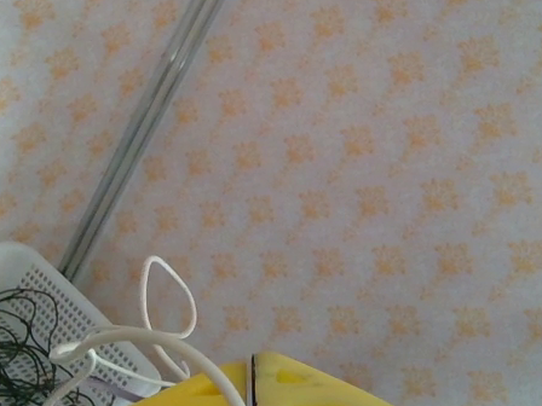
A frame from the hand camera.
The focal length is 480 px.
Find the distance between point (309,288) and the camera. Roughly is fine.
78 cm.
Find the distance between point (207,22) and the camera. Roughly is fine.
79 cm.
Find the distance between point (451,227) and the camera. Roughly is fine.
69 cm.
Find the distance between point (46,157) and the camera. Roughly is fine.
74 cm.
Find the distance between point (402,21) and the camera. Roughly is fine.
69 cm.
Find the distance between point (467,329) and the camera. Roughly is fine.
69 cm.
